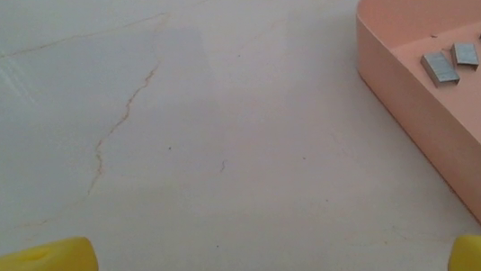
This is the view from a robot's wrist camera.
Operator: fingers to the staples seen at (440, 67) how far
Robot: 17.2 centimetres
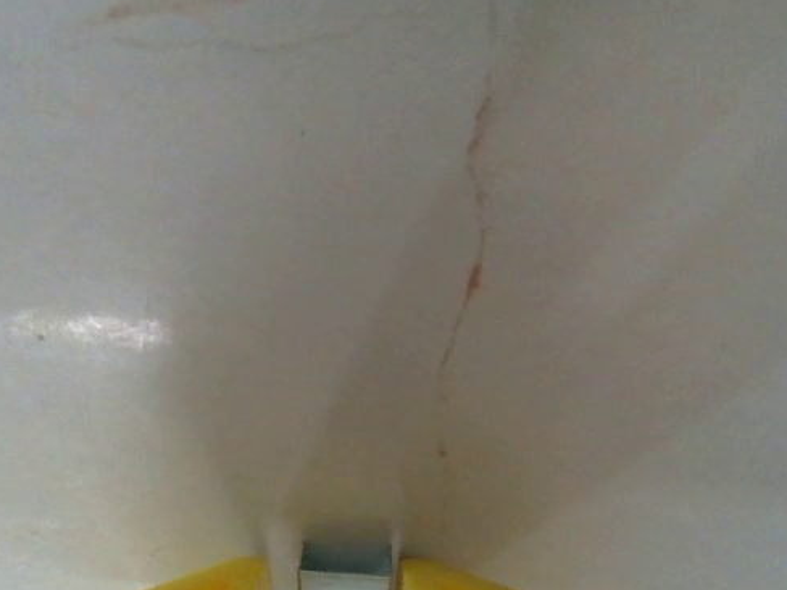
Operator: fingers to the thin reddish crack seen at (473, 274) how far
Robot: 5.2 centimetres
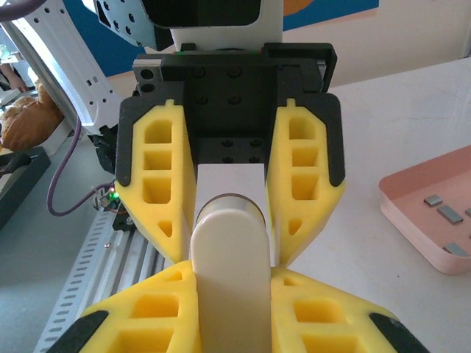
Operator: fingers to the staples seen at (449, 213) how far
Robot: 36.5 centimetres
